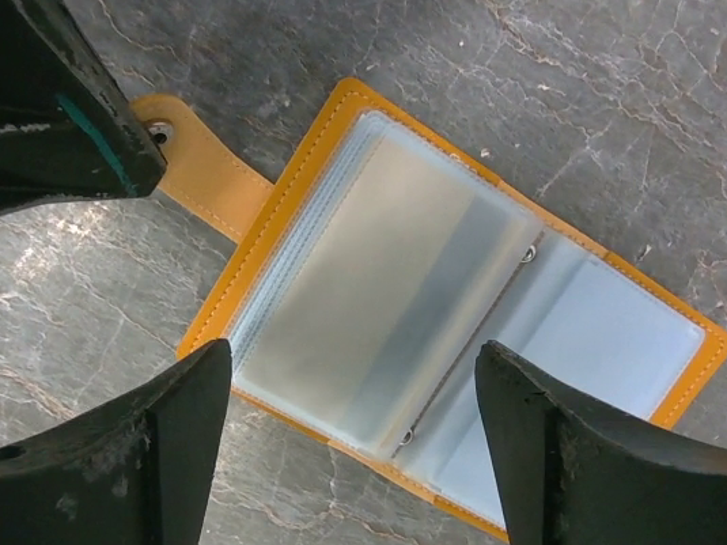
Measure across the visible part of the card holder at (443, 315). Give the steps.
True size ≈ 10.4 cm
Edge pixels: (302, 429), (481, 164)
Apparent size = √((481 - 302)² + (429 - 164)²) = 320 px
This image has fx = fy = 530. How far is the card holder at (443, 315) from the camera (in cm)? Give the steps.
Distance = focal length × true size / apparent size = 530 × 10.4 / 320 = 17.2 cm
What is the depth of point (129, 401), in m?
0.100
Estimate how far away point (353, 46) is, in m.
0.160
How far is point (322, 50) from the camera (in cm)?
16.0
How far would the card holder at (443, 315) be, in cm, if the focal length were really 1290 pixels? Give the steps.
Distance = focal length × true size / apparent size = 1290 × 10.4 / 320 = 41.9 cm
